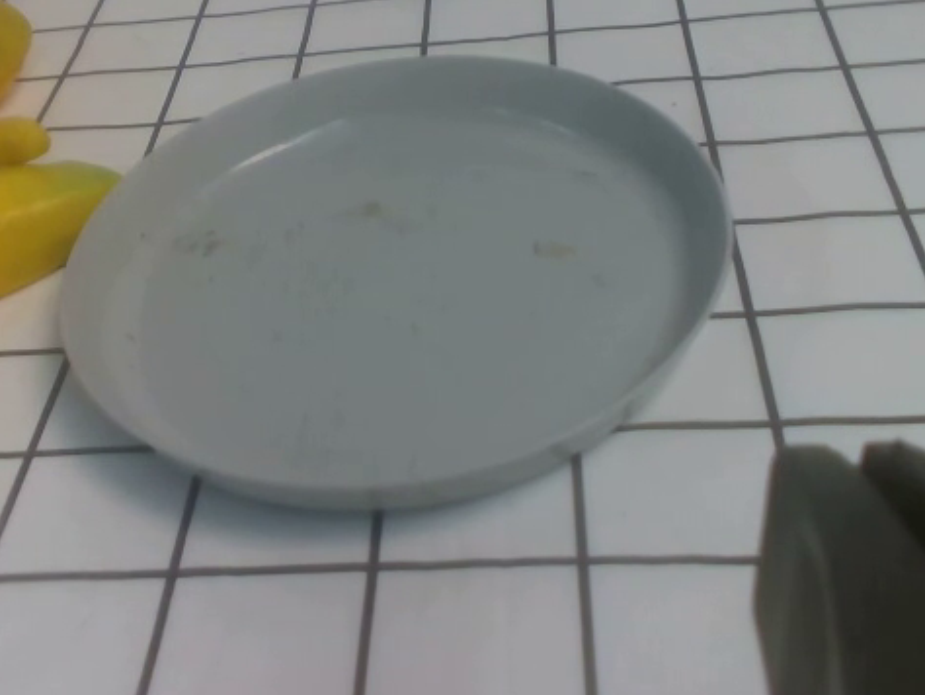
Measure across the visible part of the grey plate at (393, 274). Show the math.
Real size: about 18.3 cm
Edges: (63, 283), (724, 283)
Size in pixels = 724 - 63 = 661 px
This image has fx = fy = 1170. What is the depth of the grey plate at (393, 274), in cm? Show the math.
Depth = focal length * real size / size in pixels = 1170 * 18.3 / 661 = 32.4 cm
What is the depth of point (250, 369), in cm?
31.9
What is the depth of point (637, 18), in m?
0.433
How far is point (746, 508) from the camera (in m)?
0.271
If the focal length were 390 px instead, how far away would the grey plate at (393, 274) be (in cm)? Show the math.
Depth = focal length * real size / size in pixels = 390 * 18.3 / 661 = 10.8 cm
